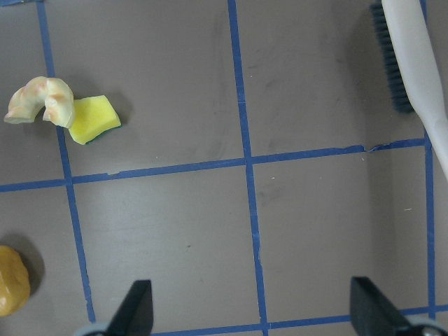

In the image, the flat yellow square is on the left.
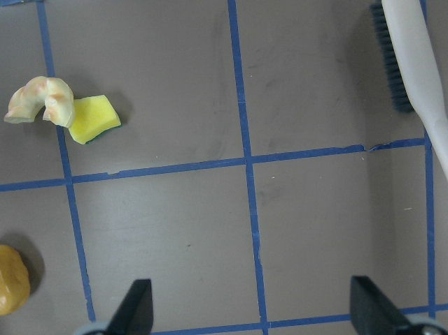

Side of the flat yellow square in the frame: left.
